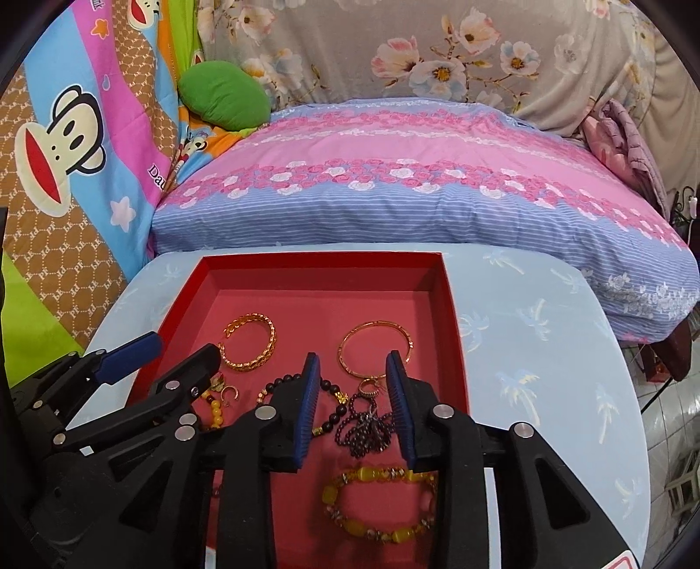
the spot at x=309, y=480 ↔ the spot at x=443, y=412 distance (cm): 13.2
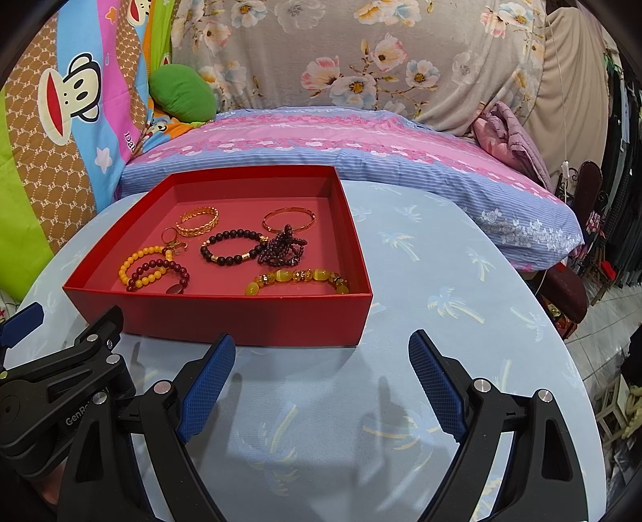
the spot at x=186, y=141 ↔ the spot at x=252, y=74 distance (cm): 63.4
